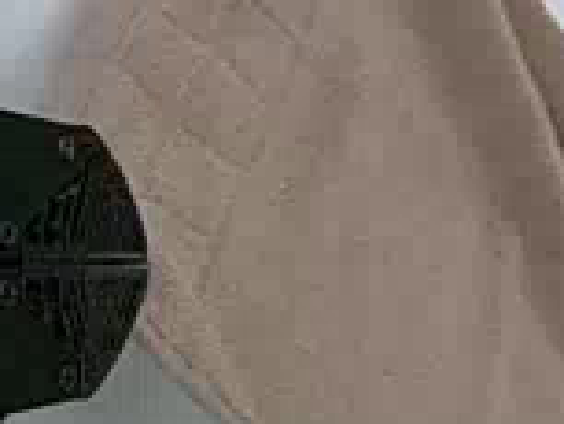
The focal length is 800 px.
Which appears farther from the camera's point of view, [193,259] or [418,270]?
[418,270]

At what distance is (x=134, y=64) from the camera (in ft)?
0.877

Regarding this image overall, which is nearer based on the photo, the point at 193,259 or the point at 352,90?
the point at 193,259

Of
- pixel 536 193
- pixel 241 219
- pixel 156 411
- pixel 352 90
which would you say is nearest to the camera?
pixel 156 411

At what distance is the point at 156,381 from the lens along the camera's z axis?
0.815ft

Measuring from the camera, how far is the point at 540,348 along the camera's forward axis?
374 millimetres

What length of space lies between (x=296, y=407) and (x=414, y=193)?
0.113 m

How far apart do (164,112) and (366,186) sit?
92mm

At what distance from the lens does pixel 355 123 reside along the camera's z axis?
0.327 m

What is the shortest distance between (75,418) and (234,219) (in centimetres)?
8.4

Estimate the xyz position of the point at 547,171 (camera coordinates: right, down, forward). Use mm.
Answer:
(135, -21, 395)

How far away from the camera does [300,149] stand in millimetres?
305

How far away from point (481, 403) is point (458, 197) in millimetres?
94

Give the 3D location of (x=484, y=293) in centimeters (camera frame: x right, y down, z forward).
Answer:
(9.4, 3.7, 35.9)

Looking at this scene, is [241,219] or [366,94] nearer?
[241,219]

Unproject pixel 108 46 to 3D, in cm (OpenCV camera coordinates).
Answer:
(-5.2, -5.1, 26.4)

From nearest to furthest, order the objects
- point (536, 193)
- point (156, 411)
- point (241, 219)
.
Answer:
point (156, 411)
point (241, 219)
point (536, 193)

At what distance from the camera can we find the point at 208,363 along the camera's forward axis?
26.1 cm

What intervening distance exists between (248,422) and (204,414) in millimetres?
17

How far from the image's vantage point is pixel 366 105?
334 millimetres

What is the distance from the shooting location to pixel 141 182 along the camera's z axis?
26.0 centimetres

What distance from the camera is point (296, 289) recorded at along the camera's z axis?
29.0cm

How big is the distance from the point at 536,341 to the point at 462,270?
0.197ft
